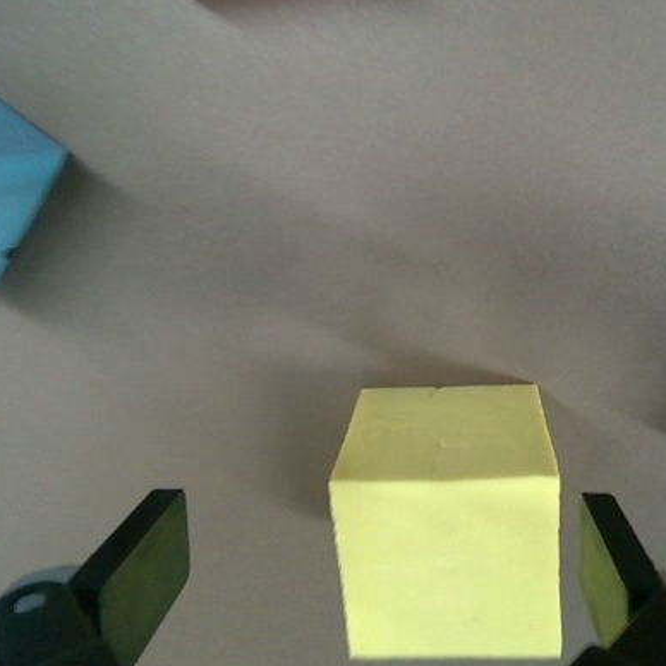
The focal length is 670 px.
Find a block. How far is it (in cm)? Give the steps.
Position in the image: (443, 478)
Opposite edges: (335, 524), (559, 521)
Size in pixels = √((559 - 335)² + (524 - 521)²) = 224 px
Real size ≈ 6.0 cm
Distance = focal length × real size / size in pixels = 670 × 6.0 / 224 = 17.9 cm
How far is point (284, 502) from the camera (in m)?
0.25
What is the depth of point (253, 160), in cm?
21.9
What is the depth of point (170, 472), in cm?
25.2
